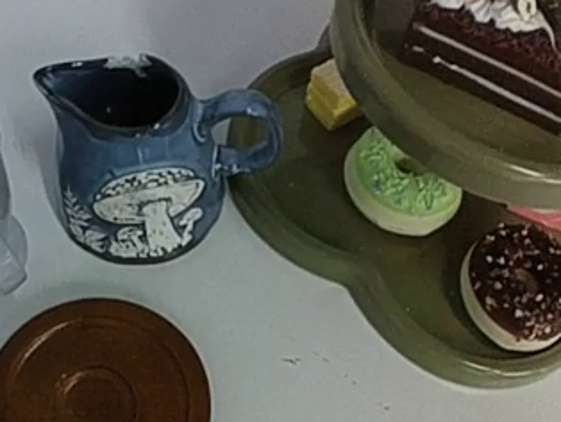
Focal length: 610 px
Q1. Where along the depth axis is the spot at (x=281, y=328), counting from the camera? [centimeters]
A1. 30.5 centimeters

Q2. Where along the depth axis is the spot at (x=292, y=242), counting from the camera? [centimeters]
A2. 32.2 centimeters

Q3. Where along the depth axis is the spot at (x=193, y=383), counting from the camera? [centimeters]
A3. 27.7 centimeters

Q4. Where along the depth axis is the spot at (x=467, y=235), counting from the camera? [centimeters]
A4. 34.0 centimeters

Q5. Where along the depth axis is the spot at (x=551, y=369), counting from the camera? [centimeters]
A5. 29.8 centimeters

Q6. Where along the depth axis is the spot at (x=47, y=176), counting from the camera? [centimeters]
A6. 33.8 centimeters

